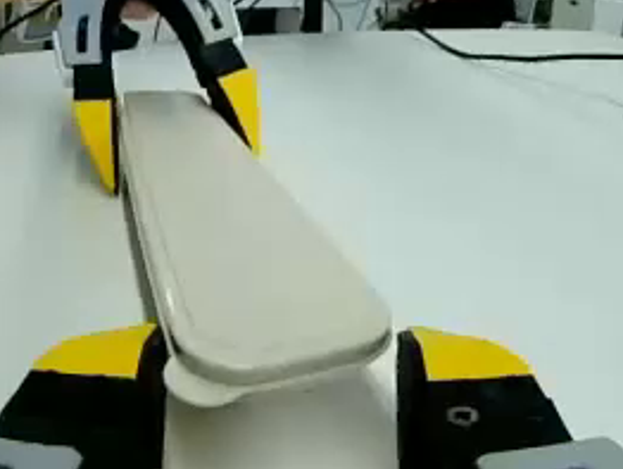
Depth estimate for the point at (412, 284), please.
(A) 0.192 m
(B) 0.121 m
A
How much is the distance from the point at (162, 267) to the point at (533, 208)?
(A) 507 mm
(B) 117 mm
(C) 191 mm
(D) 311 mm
C
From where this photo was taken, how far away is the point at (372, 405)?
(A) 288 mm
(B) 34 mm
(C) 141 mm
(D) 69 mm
C
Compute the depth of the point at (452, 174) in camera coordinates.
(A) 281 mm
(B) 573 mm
A
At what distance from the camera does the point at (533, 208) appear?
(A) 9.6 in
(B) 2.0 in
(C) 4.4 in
A
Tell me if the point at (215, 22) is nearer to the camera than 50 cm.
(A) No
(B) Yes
B
